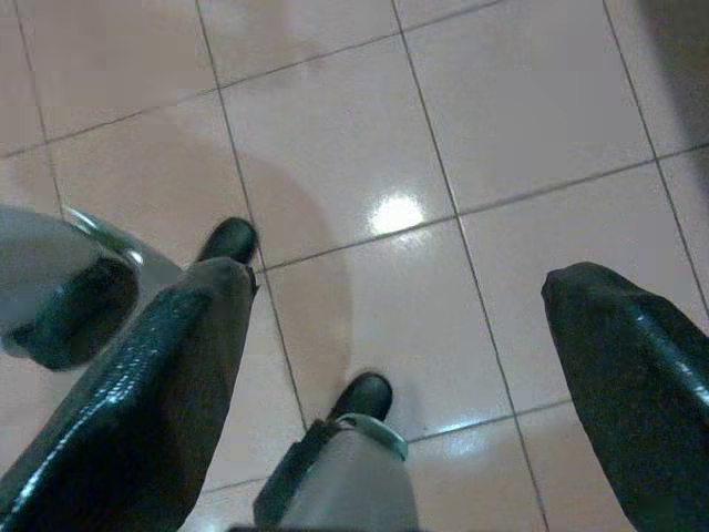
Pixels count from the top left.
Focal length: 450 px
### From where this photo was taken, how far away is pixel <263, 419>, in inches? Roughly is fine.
25

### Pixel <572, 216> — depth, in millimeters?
621

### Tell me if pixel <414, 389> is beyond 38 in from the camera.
No.

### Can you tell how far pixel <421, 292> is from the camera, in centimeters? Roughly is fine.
63

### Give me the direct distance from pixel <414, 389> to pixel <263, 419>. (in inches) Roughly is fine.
9

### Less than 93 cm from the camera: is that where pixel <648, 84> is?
Yes.

